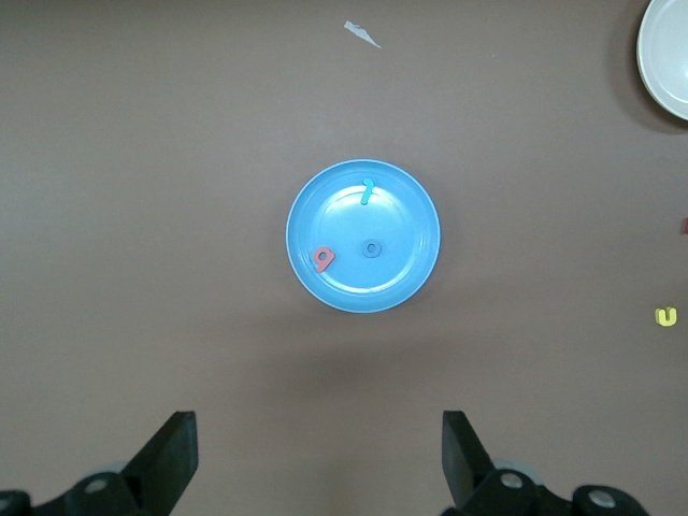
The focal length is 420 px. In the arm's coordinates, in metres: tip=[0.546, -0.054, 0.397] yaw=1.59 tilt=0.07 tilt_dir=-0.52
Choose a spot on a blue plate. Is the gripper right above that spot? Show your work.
Blue plate: pixel (361, 223)
Going straight down, the gripper lands at: (350, 265)
Error right in the picture ≈ 0.015 m
Error up in the picture ≈ 0.056 m
Picture right, in the arm's axes = (cos(yaw), sin(yaw)) = (cos(1.59), sin(1.59)) = (-0.019, 1.000)
Picture up, in the arm's axes = (-sin(yaw), cos(yaw)) = (-1.000, -0.019)
Move = error right × picture right + error up × picture up = 0.015 × (-0.019, 1.000) + 0.056 × (-1.000, -0.019) = (-0.056, 0.014) m
Target = tip + move = (0.546, -0.054) + (-0.056, 0.014) = (0.490, -0.040) m
Distance to move = √((-0.056)² + 0.014²) = 0.058 m
Lined up (within 0.02 m)? 0.058 ≥ 0.02, so no
